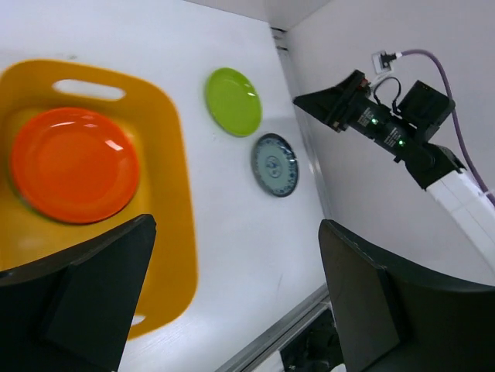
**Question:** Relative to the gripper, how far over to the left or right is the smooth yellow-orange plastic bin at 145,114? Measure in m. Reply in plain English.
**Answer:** Relative to the jaws, the side-to-side position of the smooth yellow-orange plastic bin at 145,114 is 0.151 metres to the left.

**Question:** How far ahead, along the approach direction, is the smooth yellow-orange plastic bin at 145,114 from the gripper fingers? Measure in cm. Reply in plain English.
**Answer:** The forward offset of the smooth yellow-orange plastic bin at 145,114 from the gripper's fingertips along the approach axis is 29.4 centimetres.

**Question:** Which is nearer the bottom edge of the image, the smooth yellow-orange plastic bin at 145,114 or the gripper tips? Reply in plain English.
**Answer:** The gripper tips are nearer the bottom of the image than the smooth yellow-orange plastic bin at 145,114.

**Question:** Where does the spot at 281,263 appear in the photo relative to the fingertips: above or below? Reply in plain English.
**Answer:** In the photo, the spot at 281,263 is below the fingertips.

